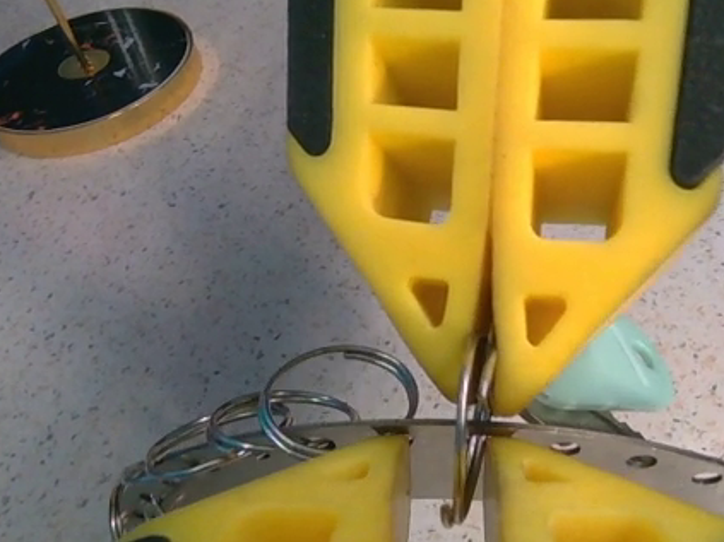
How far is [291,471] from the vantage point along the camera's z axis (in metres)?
0.08

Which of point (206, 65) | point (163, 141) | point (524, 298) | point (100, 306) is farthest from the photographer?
point (206, 65)

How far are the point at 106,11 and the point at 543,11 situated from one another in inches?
21.30

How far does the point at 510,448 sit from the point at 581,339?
1.8cm

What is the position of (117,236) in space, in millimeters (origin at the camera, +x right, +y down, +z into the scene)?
(-138, -20, 396)

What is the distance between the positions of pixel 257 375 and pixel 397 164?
0.25 meters

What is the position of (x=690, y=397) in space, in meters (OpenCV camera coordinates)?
(0.139, 0.054, 0.271)

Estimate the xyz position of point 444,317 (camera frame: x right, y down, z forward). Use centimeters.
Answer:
(1.0, 0.6, 8.3)

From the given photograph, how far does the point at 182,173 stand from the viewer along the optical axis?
42.3 cm

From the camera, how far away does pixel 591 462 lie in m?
0.09

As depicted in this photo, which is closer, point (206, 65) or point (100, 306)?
point (100, 306)

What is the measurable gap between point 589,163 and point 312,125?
3.3 cm

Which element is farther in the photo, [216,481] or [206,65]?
[206,65]

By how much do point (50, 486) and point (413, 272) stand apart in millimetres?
277

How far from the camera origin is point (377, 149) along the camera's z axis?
0.268 feet

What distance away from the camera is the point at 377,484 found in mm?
78

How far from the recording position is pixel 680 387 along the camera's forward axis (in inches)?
10.79

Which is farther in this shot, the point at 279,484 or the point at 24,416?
the point at 24,416

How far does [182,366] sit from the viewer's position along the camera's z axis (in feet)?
1.08

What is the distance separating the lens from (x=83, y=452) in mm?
311

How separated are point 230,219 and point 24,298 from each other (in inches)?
4.49

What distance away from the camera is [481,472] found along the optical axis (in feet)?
0.31

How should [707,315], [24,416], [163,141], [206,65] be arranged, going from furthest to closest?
[206,65] > [163,141] > [24,416] > [707,315]
